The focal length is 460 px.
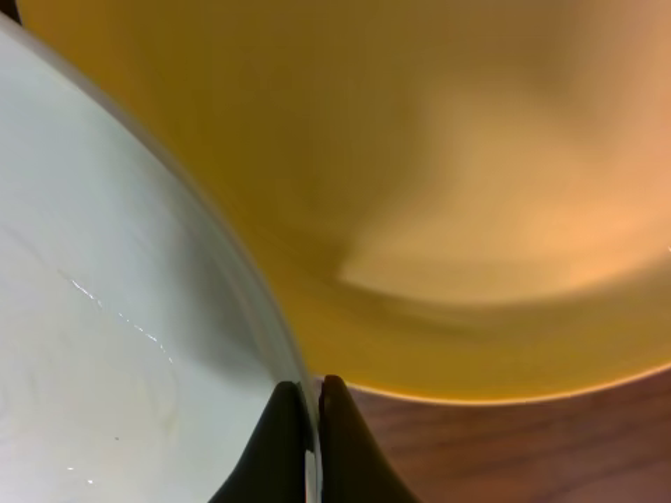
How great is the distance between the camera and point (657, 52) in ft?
0.36

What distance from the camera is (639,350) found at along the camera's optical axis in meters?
0.12

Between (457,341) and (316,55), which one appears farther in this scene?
(457,341)

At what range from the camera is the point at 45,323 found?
0.327 ft

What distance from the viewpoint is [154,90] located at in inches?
3.95

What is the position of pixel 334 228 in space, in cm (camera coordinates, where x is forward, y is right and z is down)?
(11.8, 0.0, -0.6)

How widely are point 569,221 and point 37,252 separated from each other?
0.430ft

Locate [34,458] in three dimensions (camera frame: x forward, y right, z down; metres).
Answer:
(0.112, -0.079, 0.055)

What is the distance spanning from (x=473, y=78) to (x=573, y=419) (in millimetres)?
113

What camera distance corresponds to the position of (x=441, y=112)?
0.11 metres

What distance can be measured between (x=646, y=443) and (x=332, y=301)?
12.2 centimetres

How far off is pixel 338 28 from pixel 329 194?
0.125ft

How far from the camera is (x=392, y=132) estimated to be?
0.11m

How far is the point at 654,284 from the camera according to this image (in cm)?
12.5

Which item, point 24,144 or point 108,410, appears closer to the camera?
point 24,144

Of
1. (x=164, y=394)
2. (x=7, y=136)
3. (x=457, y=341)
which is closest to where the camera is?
(x=7, y=136)

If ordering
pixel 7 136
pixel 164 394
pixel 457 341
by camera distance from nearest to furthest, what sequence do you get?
pixel 7 136
pixel 164 394
pixel 457 341

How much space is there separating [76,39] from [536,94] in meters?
0.11

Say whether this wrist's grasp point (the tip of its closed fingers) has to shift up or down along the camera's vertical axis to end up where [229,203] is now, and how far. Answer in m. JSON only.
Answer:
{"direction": "up", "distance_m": 0.047}

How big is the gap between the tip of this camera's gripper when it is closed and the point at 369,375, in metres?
0.04

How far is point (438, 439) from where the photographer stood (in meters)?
0.15

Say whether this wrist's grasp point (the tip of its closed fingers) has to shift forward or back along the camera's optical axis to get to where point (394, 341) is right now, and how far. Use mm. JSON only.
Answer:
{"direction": "forward", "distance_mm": 34}

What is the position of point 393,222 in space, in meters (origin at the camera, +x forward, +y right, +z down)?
(0.119, 0.015, -0.007)

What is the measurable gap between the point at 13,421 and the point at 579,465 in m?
0.17

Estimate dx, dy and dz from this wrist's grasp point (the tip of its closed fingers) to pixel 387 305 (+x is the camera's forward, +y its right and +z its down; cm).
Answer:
(3.2, 2.2, -2.0)

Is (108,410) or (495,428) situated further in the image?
(495,428)

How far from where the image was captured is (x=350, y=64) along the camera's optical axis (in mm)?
104
